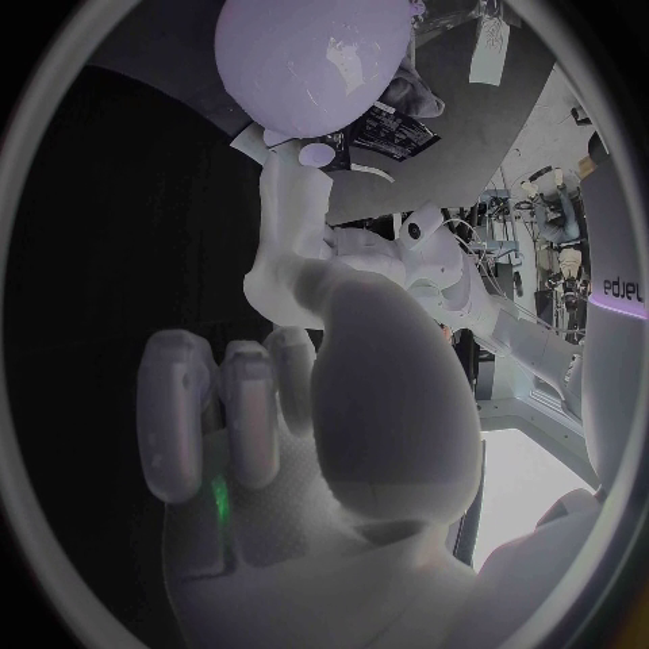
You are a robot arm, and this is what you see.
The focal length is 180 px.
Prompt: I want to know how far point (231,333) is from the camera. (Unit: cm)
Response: About 64.1cm.

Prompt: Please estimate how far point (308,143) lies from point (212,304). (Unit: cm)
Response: About 49.6cm.

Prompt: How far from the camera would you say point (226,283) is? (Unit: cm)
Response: About 61.4cm.

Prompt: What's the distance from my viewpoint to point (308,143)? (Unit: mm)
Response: About 316mm.

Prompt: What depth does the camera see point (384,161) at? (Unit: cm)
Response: About 37.4cm.

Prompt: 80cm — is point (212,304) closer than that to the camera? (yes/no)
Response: Yes.

